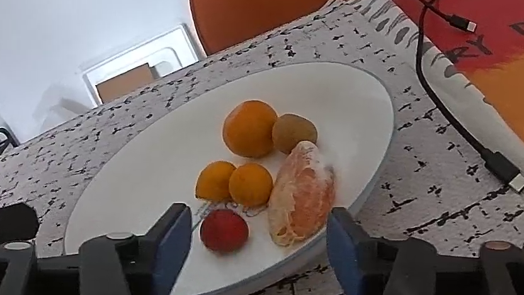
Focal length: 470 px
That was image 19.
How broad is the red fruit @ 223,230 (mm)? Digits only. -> 25
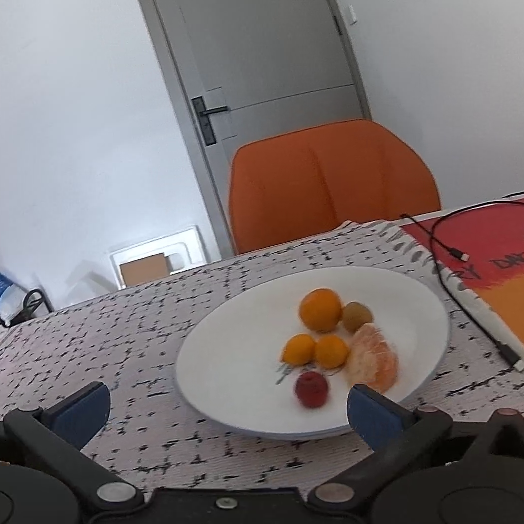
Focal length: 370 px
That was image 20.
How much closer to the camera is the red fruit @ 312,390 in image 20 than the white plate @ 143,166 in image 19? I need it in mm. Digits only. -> 90
